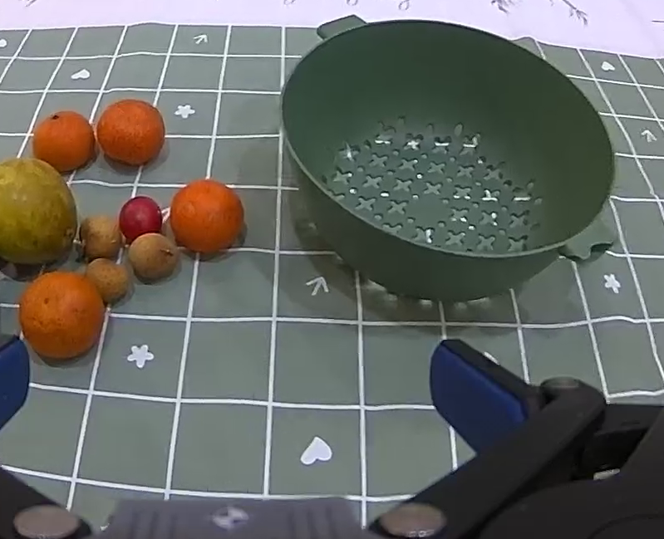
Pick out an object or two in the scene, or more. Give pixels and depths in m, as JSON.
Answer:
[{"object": "green colander", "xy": [450, 168], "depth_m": 0.421}]

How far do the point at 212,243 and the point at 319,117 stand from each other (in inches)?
4.23

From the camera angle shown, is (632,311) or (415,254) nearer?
(415,254)

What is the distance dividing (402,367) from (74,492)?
18.0 centimetres

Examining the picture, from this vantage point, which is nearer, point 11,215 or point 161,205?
point 11,215

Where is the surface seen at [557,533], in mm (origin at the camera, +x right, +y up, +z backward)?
(25, -28, -59)

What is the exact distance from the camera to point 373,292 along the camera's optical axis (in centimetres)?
35.7

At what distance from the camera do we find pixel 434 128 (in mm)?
432

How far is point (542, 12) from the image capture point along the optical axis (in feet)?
1.850

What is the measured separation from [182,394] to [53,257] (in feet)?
0.361

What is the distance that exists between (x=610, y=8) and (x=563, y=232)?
390 millimetres

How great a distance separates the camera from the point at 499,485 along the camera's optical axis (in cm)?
7.0

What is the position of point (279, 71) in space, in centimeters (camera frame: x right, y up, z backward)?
(-3.9, 15.5, -47.2)

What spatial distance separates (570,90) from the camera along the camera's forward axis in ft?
1.192

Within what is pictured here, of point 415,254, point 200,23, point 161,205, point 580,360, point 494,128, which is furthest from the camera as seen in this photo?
point 200,23

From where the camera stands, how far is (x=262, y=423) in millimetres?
306

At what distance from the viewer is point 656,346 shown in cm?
34.9

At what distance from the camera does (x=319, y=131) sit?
0.389 m
